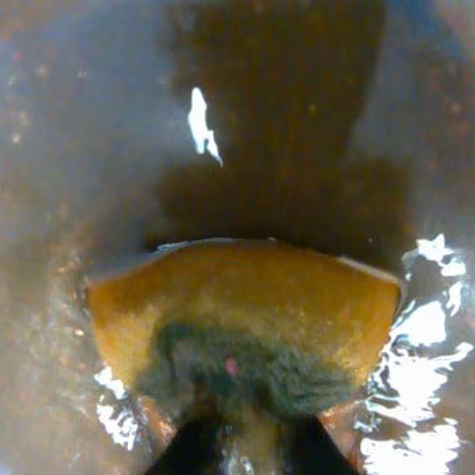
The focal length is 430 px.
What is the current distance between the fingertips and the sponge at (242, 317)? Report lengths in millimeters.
around 29 millimeters

